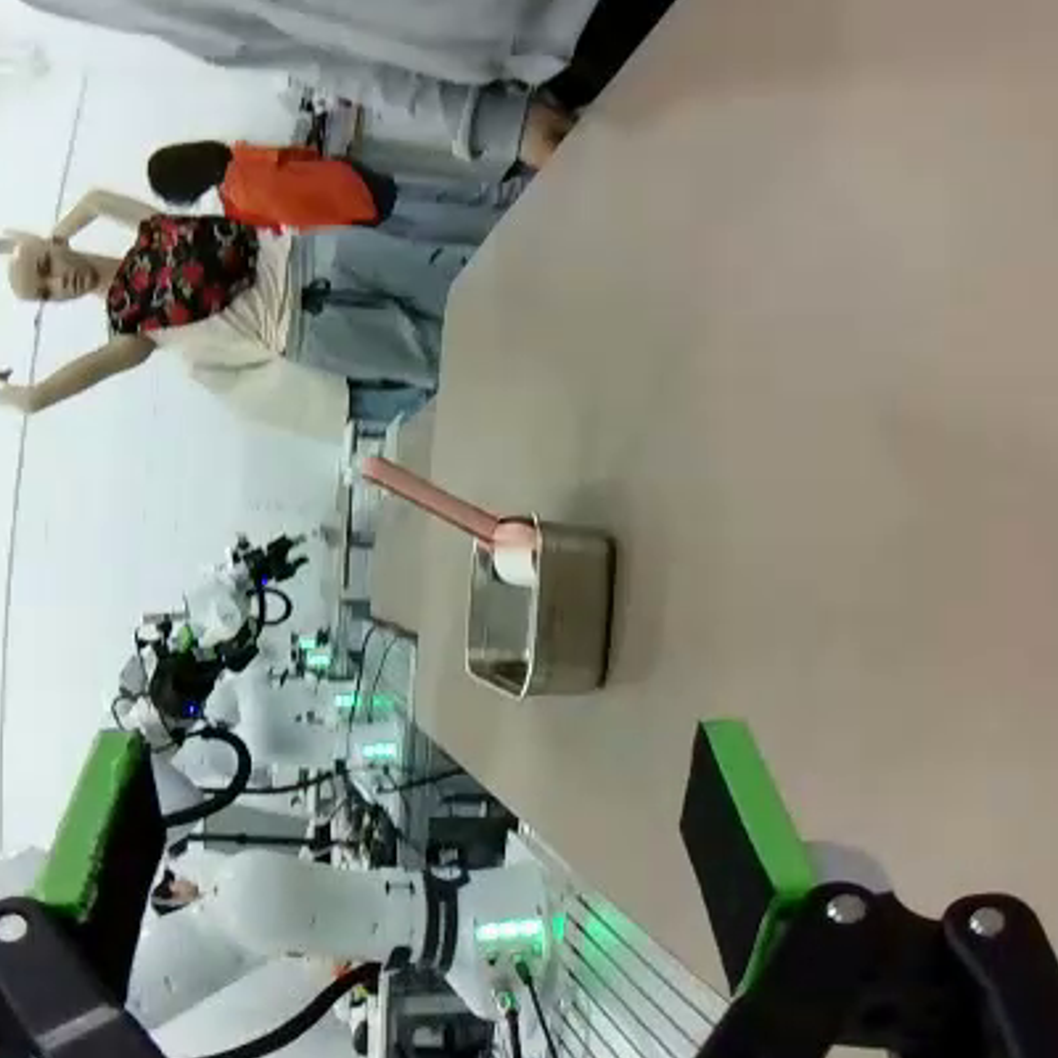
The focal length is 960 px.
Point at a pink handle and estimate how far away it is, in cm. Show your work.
Pixel: (398, 480)
Edge pixels: (363, 462), (495, 533)
Span in pixels = √((495 - 363)² + (533 - 462)²) = 150 px
Physical span ≈ 10.9 cm
Depth = focal length × physical span / span in pixels = 960 × 10.9 / 150 = 69.8 cm
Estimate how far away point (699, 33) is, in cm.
55.2
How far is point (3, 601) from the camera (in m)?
4.537
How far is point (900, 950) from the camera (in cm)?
9.7
